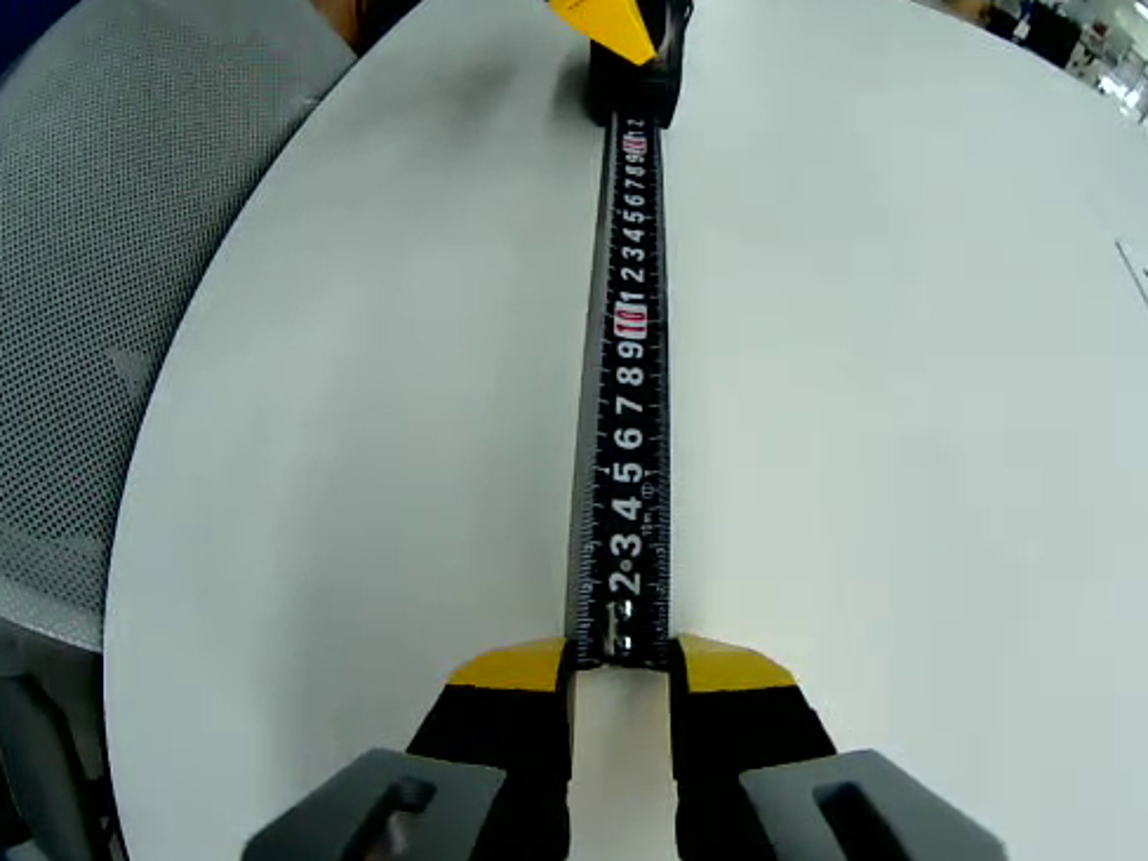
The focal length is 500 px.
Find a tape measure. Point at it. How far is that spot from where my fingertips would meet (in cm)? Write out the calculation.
Where the fingertips would meet: at (622, 632), depth ≈ 12.5 cm
Tape measure: at (622, 615), depth ≈ 11.1 cm
Ahead = object depth - fingertip depth = 11.1 - 12.5 = -1.4 cm
Right of the fingertips ≈ -0.1 cm
Down from the fingertips ≈ -1.2 cm
Straight-line distance = √(ahead² + right² + down²) = √((-1.4)² + (-0.1)² + (-1.2)²) = 1.8 cm
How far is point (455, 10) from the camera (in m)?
0.326
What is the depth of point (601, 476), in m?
0.125
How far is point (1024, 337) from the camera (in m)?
0.168
